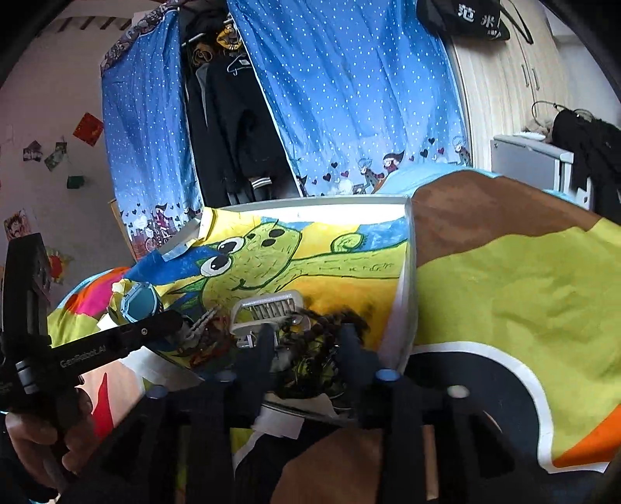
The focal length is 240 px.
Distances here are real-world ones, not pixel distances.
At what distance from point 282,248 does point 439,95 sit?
719mm

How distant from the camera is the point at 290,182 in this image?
3.321 feet

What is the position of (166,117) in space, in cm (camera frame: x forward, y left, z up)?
(71.0, 57.9, 63.2)

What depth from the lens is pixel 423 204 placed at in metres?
0.28

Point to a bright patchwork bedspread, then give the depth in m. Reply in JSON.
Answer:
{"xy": [504, 294], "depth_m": 0.144}

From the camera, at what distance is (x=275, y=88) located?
0.63 m

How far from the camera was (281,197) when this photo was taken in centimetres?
105.1

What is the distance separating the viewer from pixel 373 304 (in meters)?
0.19

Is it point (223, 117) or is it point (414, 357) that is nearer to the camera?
point (414, 357)

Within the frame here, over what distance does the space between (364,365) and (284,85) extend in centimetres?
86.3

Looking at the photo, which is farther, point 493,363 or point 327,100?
point 327,100

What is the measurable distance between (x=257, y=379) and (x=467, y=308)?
0.526 ft

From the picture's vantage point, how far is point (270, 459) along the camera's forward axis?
0.399 ft

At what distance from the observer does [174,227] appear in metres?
1.02

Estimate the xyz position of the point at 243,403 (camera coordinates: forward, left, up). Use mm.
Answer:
(73, 22, -47)

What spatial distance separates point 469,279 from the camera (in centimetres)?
16.8

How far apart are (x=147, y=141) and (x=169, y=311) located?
1.08 metres

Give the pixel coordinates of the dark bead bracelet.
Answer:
(333, 321)

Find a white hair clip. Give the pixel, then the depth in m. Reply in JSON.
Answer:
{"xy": [268, 308], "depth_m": 0.180}

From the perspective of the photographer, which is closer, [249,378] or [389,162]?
[249,378]
